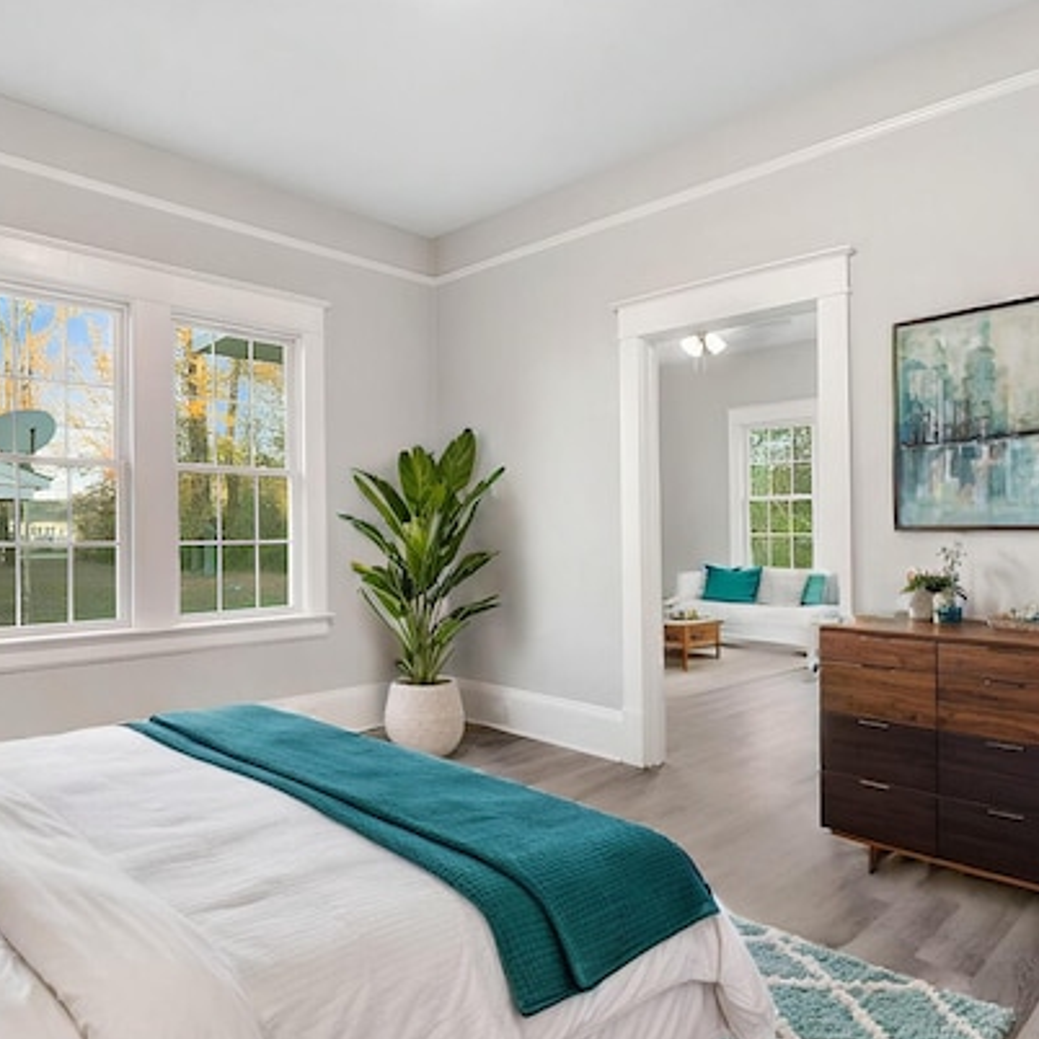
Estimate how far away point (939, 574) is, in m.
3.18
